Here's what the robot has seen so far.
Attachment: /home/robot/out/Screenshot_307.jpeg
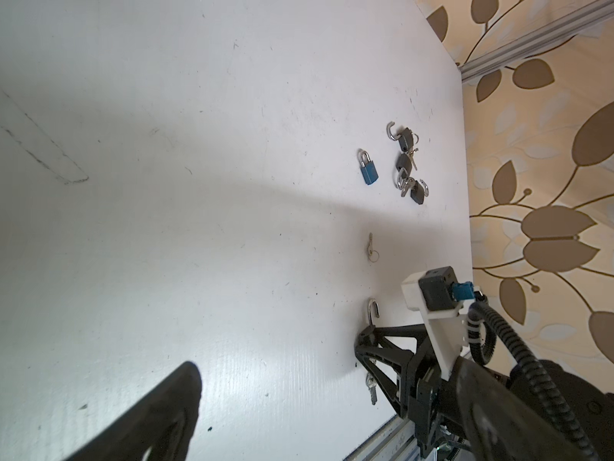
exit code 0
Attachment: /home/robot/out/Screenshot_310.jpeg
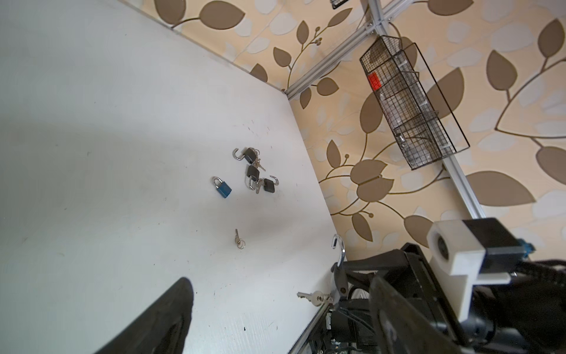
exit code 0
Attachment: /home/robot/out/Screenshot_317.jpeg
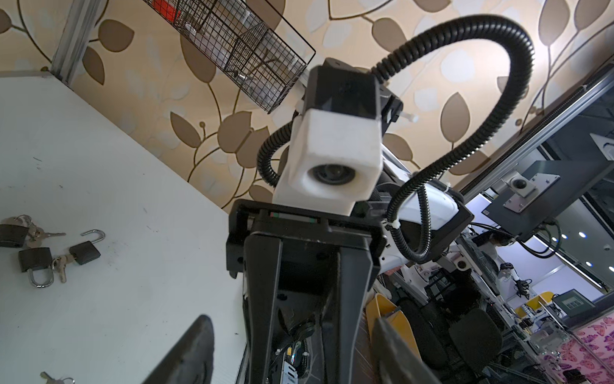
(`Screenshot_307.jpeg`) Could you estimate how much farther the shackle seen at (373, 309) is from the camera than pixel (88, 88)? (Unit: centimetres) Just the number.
17.3
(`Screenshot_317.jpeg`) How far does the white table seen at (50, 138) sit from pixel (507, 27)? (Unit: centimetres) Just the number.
71.2
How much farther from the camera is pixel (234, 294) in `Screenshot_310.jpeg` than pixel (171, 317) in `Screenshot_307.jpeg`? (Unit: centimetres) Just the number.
15.6
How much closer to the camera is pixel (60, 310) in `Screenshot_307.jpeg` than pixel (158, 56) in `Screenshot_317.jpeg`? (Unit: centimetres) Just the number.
48.1
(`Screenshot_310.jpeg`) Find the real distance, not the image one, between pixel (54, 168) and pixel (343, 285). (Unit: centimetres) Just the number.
35.0
